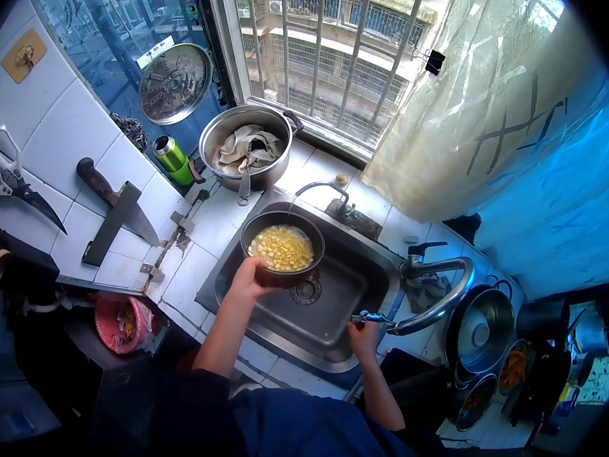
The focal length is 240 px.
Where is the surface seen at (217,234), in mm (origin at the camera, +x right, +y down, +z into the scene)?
(-250, 16, 645)

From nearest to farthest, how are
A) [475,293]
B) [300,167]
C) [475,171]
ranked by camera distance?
1. [475,171]
2. [475,293]
3. [300,167]

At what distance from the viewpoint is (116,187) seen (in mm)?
347

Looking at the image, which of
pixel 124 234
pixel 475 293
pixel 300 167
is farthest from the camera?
pixel 300 167

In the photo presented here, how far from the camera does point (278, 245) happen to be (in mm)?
616

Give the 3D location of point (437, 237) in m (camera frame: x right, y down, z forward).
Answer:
(0.435, 0.027, 0.679)

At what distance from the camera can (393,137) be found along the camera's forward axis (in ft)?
1.44

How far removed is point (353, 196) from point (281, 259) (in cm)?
29.0

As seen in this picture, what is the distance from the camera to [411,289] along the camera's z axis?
2.013ft

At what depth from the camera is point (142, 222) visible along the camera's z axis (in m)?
0.47

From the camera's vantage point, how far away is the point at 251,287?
439mm

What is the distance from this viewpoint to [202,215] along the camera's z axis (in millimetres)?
662

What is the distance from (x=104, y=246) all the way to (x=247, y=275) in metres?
0.34

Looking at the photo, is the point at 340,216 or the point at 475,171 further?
the point at 340,216

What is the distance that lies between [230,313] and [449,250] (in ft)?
2.25

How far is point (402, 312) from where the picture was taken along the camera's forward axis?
59.7 cm

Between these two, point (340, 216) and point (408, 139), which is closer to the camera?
point (408, 139)

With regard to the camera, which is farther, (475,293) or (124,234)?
(475,293)

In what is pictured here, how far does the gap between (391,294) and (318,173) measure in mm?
419

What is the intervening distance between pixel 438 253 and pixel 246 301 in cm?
60.3

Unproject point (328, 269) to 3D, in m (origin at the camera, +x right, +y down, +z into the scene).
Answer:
(0.086, 0.145, 0.833)

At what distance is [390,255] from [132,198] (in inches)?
26.79

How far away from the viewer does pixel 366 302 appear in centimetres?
81.4
